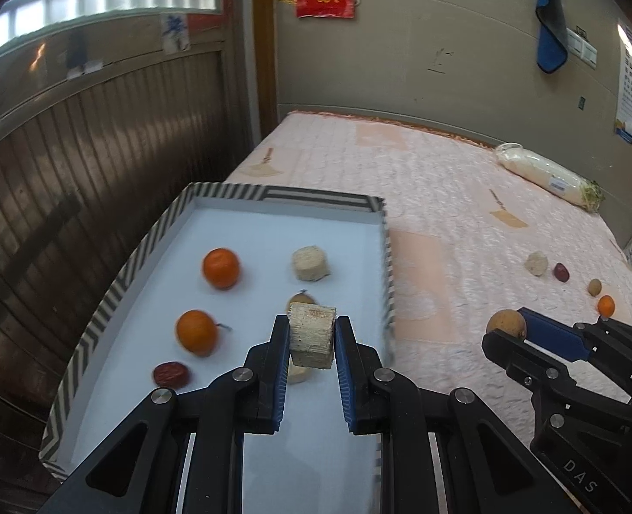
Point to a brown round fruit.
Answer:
(300,300)

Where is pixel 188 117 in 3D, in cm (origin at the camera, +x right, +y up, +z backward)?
(-24.2, 26.8, -41.9)

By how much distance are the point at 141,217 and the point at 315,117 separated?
1.448ft

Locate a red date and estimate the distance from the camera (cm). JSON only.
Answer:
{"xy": [170, 373], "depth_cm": 15.0}

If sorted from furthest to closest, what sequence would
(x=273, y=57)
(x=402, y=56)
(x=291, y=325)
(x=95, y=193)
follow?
(x=273, y=57)
(x=402, y=56)
(x=95, y=193)
(x=291, y=325)

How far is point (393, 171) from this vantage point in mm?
386

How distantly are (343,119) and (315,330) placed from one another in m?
0.577

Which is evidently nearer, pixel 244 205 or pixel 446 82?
pixel 244 205

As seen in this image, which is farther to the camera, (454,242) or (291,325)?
(454,242)

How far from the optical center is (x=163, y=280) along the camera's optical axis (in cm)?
22.3

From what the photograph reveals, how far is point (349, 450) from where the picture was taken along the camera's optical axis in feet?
0.444

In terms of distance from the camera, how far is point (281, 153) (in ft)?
1.370

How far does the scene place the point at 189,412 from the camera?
62 mm

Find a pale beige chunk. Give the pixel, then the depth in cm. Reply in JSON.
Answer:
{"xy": [312, 340], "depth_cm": 11.2}

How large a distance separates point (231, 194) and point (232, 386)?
0.815 ft

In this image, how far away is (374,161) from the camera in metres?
0.408

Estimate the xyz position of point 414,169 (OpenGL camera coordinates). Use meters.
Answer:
(0.160, 0.142, -0.398)

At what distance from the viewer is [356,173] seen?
1.230 ft

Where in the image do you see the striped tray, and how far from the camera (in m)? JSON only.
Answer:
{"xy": [141, 256], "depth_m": 0.210}

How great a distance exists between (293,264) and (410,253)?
12.1 centimetres

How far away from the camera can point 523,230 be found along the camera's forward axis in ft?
1.002
